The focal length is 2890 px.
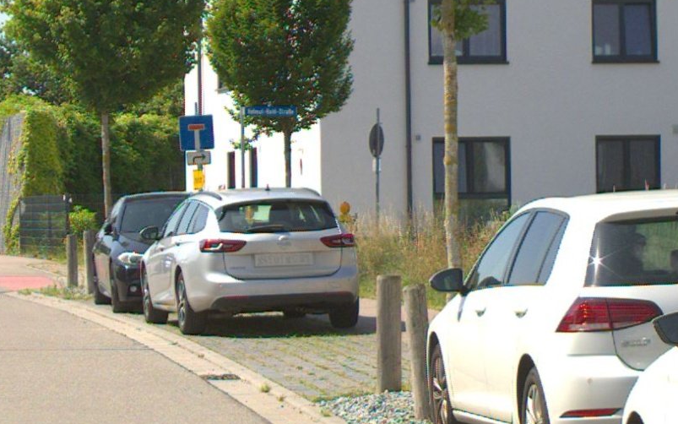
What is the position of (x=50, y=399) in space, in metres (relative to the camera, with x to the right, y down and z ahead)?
(-2.10, 1.35, 21.02)

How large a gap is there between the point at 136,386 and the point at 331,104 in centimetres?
2813

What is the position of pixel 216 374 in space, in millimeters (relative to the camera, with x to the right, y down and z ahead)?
(-1026, 1355, 24279)

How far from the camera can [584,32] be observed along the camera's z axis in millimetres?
60697

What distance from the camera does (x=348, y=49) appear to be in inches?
1964

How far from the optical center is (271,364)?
24864 mm

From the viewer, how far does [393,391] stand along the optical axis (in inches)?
827

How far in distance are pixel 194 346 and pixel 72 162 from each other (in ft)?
154

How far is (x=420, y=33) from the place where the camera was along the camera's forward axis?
197ft

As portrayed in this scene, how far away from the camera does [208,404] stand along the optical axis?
818 inches

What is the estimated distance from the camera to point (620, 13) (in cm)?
6088

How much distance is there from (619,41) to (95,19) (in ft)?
71.2

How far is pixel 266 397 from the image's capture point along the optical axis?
2174 cm

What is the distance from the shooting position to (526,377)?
14.9 metres

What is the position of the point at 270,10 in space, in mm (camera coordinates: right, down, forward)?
(-1172, -3439, 49757)

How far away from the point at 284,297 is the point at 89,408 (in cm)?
893
